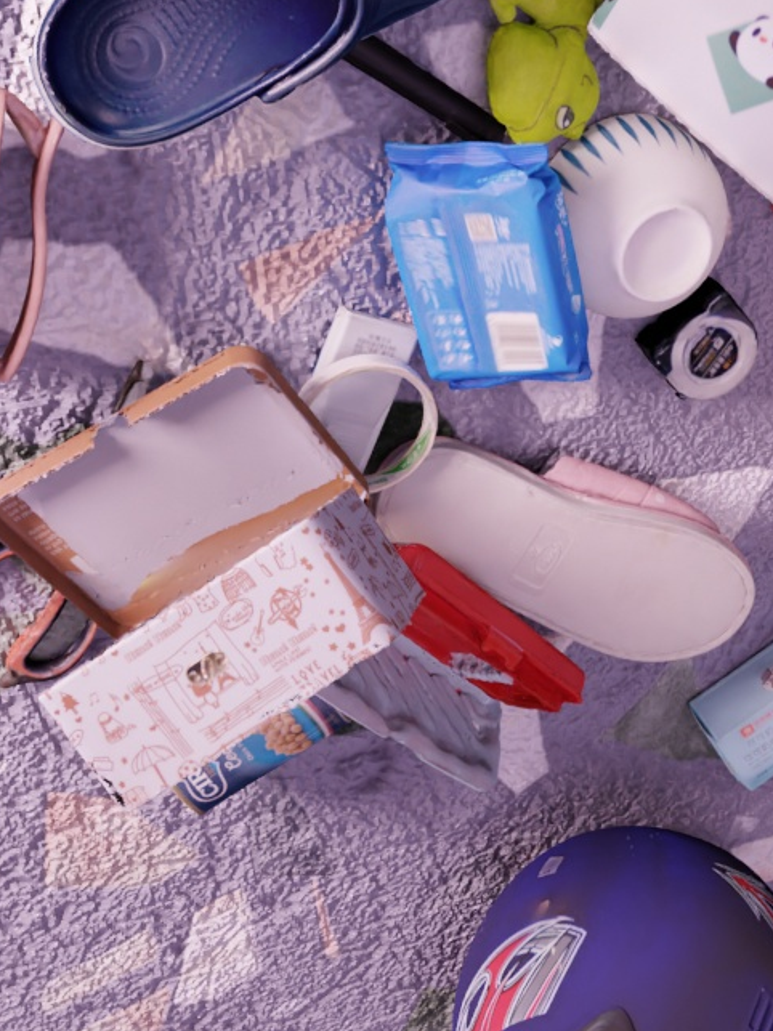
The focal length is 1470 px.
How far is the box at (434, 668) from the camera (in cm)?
93.5
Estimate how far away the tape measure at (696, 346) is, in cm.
92.3
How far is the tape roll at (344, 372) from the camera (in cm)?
84.1
